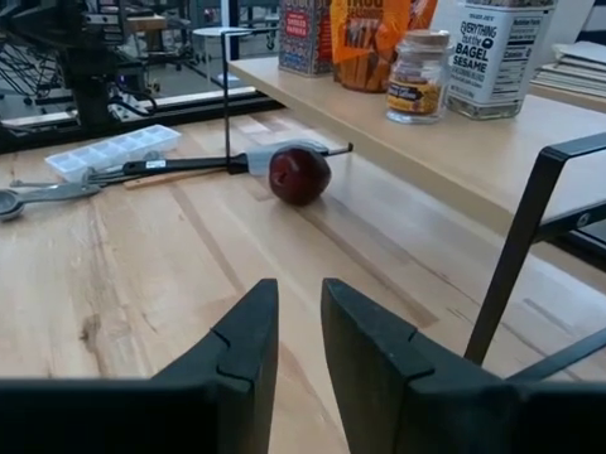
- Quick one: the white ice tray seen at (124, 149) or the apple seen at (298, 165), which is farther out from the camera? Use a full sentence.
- Seen from the camera, of the apple seen at (298, 165) and the white ice tray seen at (124, 149) the further one is the white ice tray.
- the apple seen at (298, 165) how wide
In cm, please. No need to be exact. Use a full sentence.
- The real-world width of the apple seen at (298, 165) is close to 7cm.
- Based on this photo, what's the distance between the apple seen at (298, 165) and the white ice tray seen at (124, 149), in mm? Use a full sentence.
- The Euclidean distance from the apple seen at (298, 165) to the white ice tray seen at (124, 149) measures 269mm.
